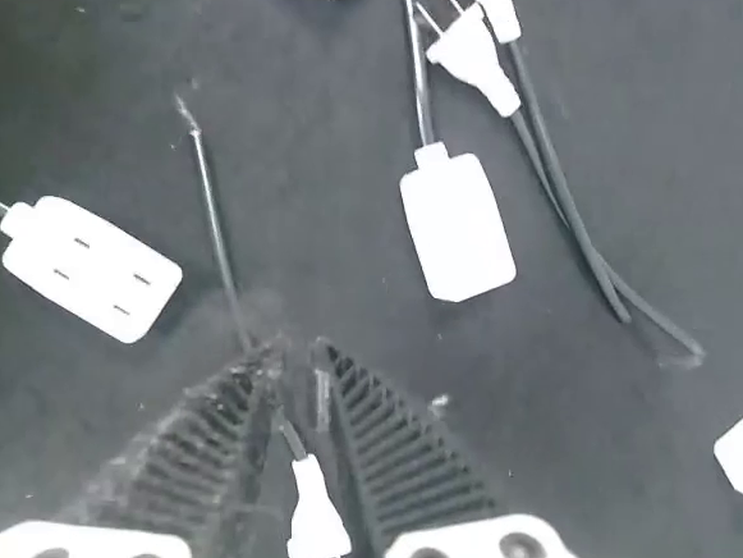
The estimated length of the slotted white socket block located at [88, 266] is 60 millimetres.
The loose white plug has a depth from the camera of 216 millimetres.
Width-wise, the slotted white socket block located at [88, 266] comes in at 31 millimetres.
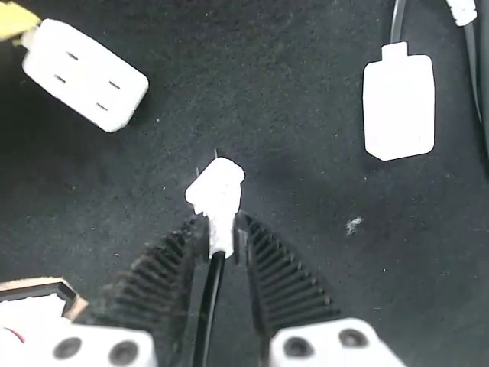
The outlet block has a depth from the camera of 158 millimetres.
Width-wise, the outlet block comes in at 32 millimetres.
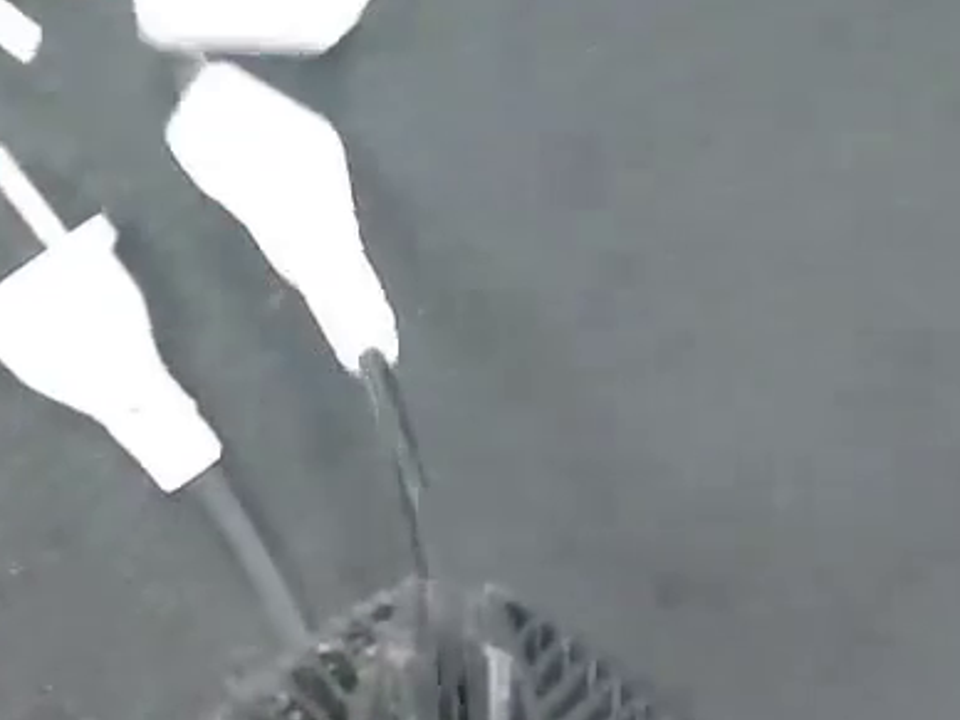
The held plug has a depth from the camera of 180 millimetres.
Width-wise, the held plug comes in at 19 millimetres.
